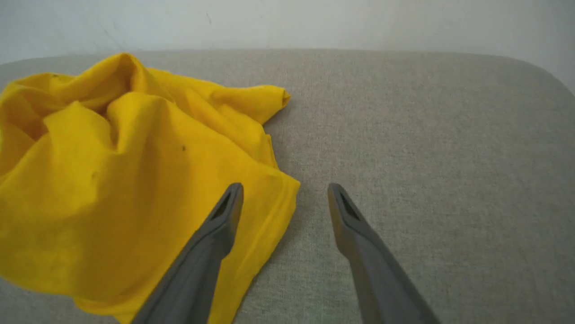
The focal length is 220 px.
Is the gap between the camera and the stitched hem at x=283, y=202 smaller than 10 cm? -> Nope.
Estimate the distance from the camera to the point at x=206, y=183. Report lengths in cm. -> 13.6
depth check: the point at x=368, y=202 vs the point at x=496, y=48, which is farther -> point at x=496, y=48
